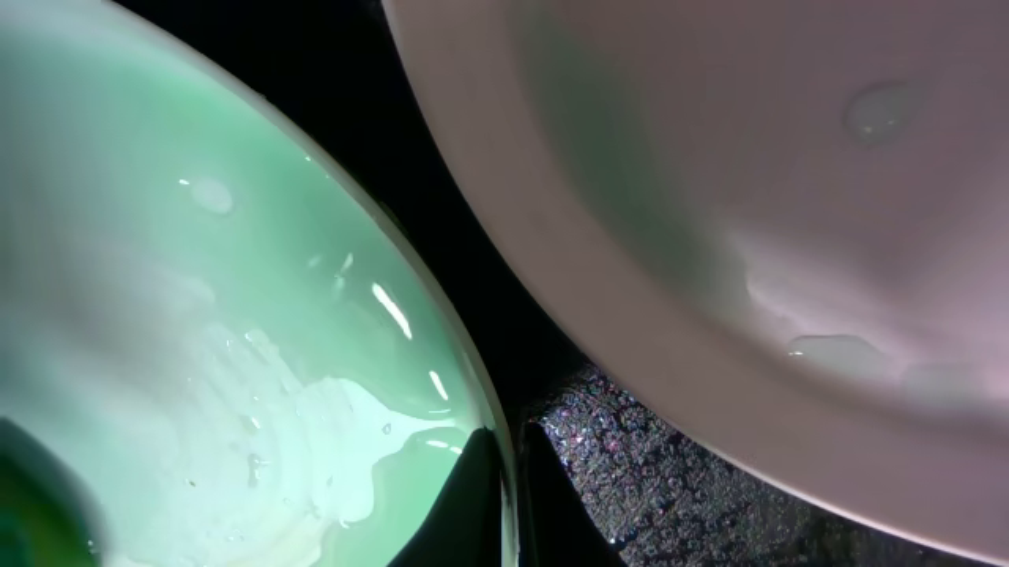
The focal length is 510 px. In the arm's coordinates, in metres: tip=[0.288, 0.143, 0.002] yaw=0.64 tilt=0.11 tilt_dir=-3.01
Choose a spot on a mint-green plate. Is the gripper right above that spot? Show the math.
Mint-green plate: pixel (246, 380)
Where the gripper would land: (503, 436)
Offset right in the picture ≈ -0.055 m
Offset up in the picture ≈ 0.007 m
Picture right, in the arm's axes = (cos(yaw), sin(yaw)) = (cos(0.64), sin(0.64)) = (0.802, 0.597)
Picture up, in the arm's axes = (-sin(yaw), cos(yaw)) = (-0.597, 0.802)
Move = offset right × picture right + offset up × picture up = -0.055 × (0.802, 0.597) + 0.007 × (-0.597, 0.802) = (-0.048, -0.027) m
New position = tip + move = (0.288, 0.143) + (-0.048, -0.027) = (0.240, 0.116) m
Distance to move = √((-0.048)² + (-0.027)²) = 0.055 m
Lined up (within 0.02 m)? 0.055 ≥ 0.02, so no
